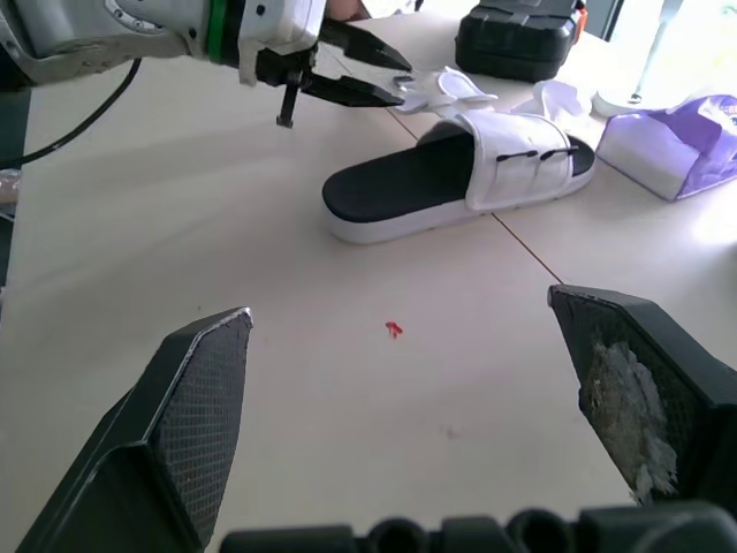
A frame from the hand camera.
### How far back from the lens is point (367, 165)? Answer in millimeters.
About 400 mm.

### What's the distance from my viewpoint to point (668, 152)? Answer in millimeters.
It's roughly 402 mm from the lens.

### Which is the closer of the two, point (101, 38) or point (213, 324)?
Point (213, 324) sits closer.

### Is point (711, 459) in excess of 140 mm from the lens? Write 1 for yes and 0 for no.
0

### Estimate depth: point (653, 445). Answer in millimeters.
68 mm from the camera.

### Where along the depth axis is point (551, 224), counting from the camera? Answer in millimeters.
About 391 mm from the camera.

